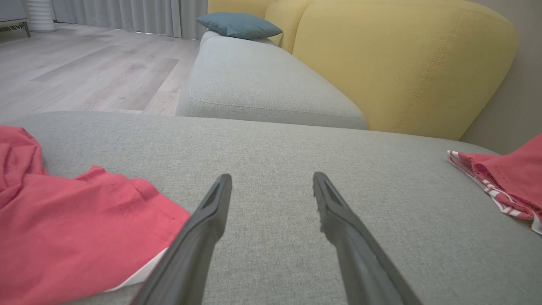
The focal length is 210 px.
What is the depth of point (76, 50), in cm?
173.3
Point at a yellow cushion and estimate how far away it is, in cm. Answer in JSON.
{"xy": [415, 55], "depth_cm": 53.7}
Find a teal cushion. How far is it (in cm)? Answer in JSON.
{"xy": [234, 24], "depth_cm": 137.7}
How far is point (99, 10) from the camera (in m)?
2.623
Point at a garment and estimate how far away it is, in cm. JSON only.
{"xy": [89, 225], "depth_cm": 14.7}
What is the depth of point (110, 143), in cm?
24.9
